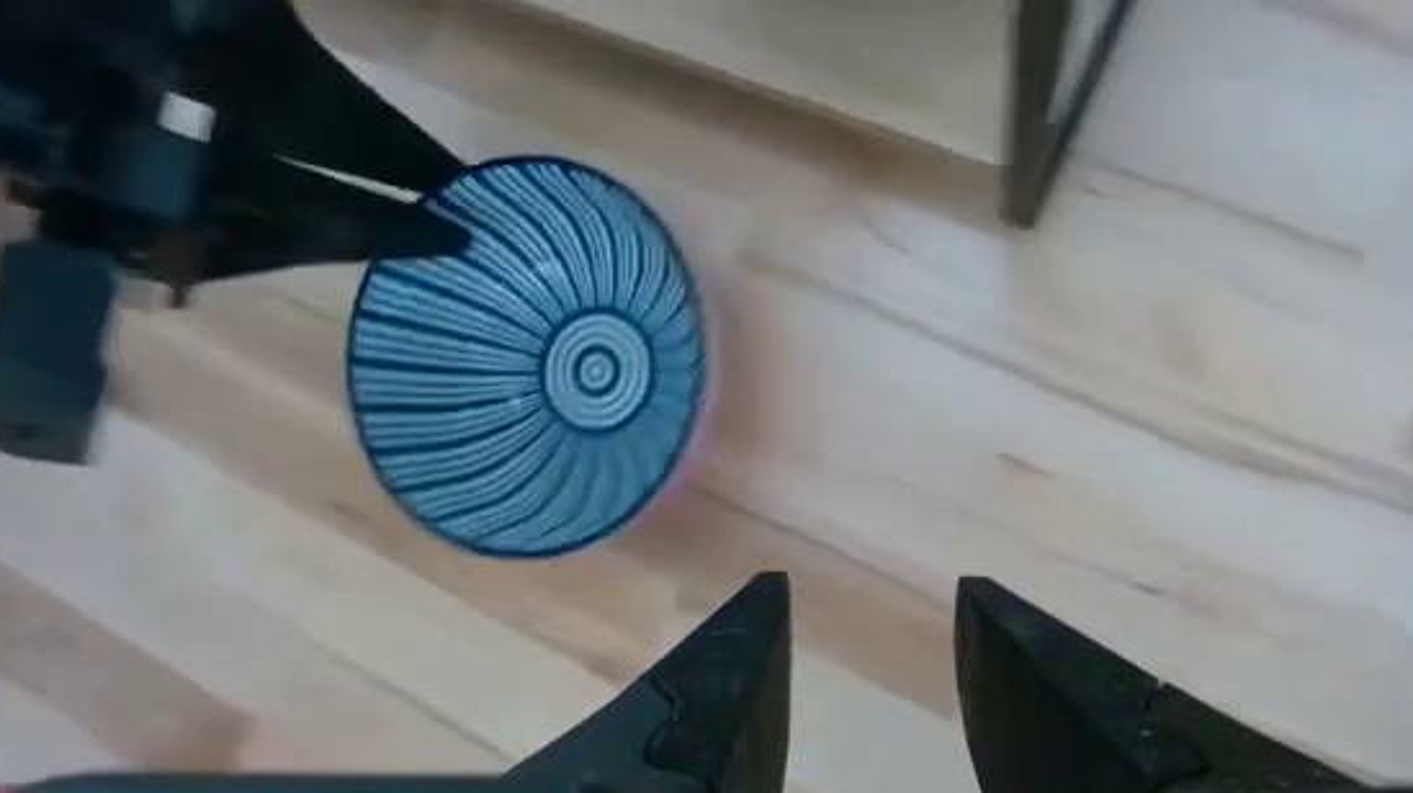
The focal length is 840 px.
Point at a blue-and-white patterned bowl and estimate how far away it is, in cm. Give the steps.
Location: (526, 348)
Edge pixels: (406, 509), (652, 215)
Apparent span = sqrt((652 - 406)**2 + (509 - 215)**2) = 383 px
Actual span ~ 12.4 cm
Depth = focal length * actual span / apparent span = 840 * 12.4 / 383 = 27.2 cm
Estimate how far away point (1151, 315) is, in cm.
25.9
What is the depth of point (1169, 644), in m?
0.26
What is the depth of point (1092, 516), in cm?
26.4
